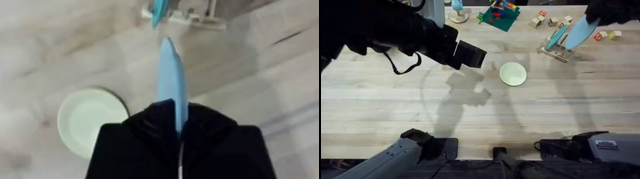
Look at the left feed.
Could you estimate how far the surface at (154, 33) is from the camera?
In this image, the depth of the surface at (154, 33) is roughly 43.9 cm.
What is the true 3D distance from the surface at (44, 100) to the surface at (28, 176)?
As the crow flies, the surface at (44, 100) to the surface at (28, 176) is 13.7 cm.
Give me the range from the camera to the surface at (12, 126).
In camera coordinates, the surface at (12, 126) has a depth of 48.3 cm.
